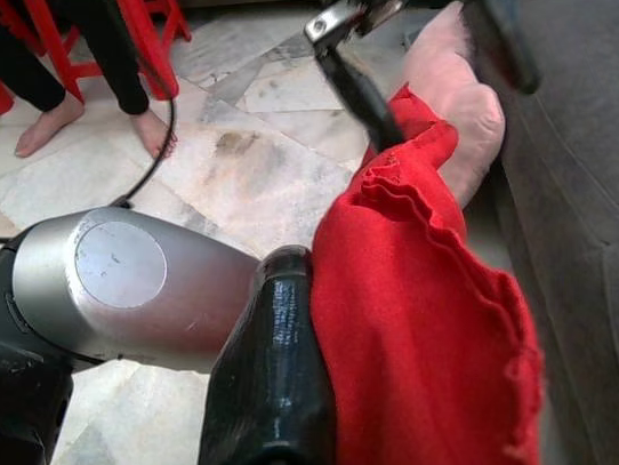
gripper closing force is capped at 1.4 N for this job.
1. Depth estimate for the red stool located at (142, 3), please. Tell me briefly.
Close to 115.3 centimeters.
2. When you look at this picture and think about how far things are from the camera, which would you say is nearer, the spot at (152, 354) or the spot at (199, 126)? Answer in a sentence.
The spot at (152, 354) is closer.
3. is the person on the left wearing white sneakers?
no, their feet are bare.
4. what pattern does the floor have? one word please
tiled
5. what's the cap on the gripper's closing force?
the closing force is capped at 1.4 N.
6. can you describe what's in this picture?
a gripper is holding up a red cloth next to a silver and black device, with a tiled floor, a grey surface on the right and a barefoot person by red plastic furniture in the background.
